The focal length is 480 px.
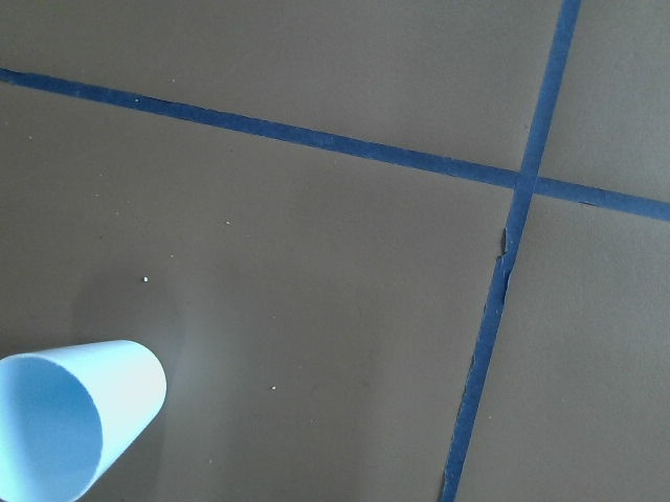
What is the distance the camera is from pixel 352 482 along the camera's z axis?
0.969ft

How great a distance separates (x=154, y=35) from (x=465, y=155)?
0.21m

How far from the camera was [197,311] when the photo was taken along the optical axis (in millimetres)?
305

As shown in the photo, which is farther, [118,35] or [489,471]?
[118,35]

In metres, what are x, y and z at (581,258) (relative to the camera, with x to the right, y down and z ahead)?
(0.140, 0.005, 0.275)

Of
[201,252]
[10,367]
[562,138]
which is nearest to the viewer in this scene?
[10,367]

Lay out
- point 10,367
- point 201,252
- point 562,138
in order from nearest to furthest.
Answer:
point 10,367
point 562,138
point 201,252

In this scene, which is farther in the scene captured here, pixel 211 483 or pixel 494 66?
pixel 211 483

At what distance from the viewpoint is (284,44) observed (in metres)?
0.29

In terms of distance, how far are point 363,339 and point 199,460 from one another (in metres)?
0.13

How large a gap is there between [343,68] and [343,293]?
13.5 cm

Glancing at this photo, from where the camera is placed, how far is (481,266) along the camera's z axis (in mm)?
282

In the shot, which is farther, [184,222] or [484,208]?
[184,222]

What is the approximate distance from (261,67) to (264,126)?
36mm

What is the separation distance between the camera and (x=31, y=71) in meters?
0.32

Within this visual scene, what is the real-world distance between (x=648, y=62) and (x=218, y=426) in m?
0.33

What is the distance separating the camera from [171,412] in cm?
30.9

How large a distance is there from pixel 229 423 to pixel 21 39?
0.28 meters

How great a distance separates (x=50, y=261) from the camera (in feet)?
1.04

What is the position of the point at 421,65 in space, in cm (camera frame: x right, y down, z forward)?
(5.0, -10.8, 28.4)

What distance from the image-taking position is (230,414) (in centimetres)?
30.4

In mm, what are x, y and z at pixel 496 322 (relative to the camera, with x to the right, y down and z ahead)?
(93, 43, 282)

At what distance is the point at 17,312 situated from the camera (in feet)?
1.05
